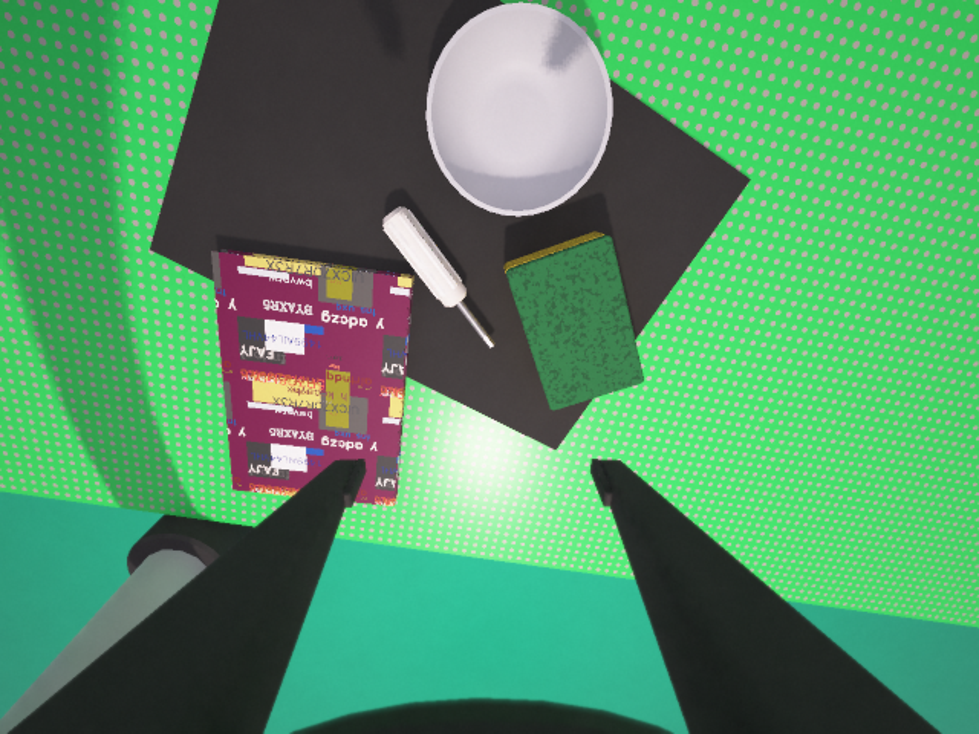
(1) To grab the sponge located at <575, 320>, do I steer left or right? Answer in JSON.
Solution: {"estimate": "right"}
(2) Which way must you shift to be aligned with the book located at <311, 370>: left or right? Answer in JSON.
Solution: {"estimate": "left"}
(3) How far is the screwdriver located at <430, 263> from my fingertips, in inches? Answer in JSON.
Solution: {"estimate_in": 7.3}
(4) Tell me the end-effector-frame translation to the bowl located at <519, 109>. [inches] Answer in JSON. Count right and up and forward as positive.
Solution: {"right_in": 1.0, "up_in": 5.1, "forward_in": 7.7}
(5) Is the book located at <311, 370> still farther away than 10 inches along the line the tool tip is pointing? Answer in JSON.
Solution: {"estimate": false}
